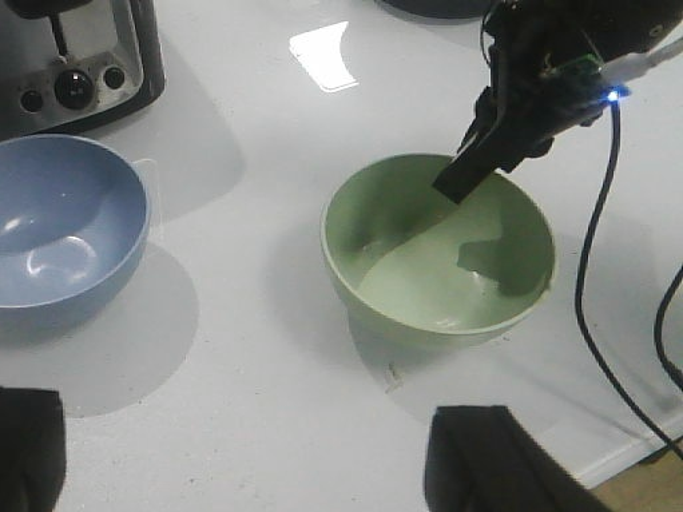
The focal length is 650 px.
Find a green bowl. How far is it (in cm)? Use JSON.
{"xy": [429, 270], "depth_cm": 43.0}
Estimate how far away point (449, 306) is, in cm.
41.3
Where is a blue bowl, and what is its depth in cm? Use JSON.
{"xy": [34, 226], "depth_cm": 43.8}
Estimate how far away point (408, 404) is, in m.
0.379
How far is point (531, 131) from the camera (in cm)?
33.3
